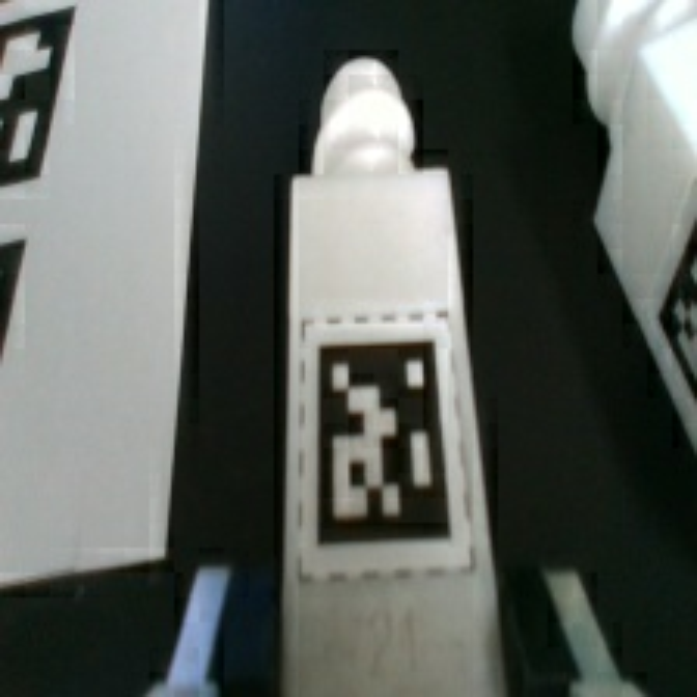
Identify whichever of the point at (144, 54) and the flat white tagged sheet located at (63, 281) lies farther from the camera. Tell me briefly.
=> The point at (144, 54) is the more distant one.
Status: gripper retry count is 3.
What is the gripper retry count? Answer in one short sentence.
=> The gripper retry count is 3.
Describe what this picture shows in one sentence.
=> A long white object with a rounded knob at its far end and a black-and-white square-patterned tag on top lies between two gripper fingers, with a white tagged sheet to the left and another white tagged object to the right.
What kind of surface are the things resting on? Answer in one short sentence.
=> They are on a plain, dark surface.
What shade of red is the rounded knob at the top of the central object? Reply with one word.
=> White
